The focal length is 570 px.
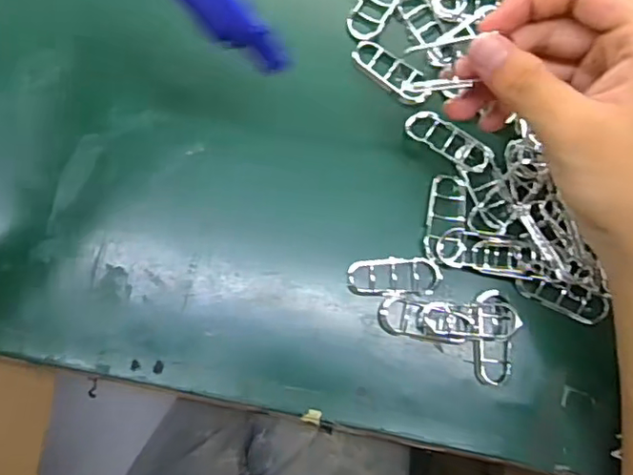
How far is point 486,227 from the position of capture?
343 mm

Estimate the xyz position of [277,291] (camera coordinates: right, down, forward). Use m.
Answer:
(-0.023, 0.031, 0.332)

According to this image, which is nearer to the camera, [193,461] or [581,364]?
[581,364]

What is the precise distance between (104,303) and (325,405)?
0.14m

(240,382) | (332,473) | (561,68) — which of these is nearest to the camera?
(561,68)

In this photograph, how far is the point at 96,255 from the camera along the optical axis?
0.33m

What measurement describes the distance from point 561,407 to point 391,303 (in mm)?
112

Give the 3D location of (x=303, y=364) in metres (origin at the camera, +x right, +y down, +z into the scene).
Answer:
(-0.008, 0.073, 0.328)

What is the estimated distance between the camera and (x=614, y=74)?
9.37 inches

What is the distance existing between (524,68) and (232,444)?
415mm

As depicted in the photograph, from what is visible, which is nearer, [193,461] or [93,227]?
[93,227]

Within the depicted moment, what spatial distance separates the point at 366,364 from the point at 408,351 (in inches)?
0.99

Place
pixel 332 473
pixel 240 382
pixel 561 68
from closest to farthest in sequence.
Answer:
pixel 561 68
pixel 240 382
pixel 332 473

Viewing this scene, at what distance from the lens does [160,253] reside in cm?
33.2

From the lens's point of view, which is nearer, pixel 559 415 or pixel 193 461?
pixel 559 415

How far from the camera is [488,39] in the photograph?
9.61 inches

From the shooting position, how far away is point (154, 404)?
658mm

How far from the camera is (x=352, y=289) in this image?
1.090ft

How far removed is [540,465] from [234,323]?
0.19 meters

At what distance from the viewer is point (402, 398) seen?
1.074 feet

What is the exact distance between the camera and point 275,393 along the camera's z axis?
0.33m

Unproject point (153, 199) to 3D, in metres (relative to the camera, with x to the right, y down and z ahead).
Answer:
(-0.098, -0.023, 0.337)

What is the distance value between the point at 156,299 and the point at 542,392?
0.23 meters
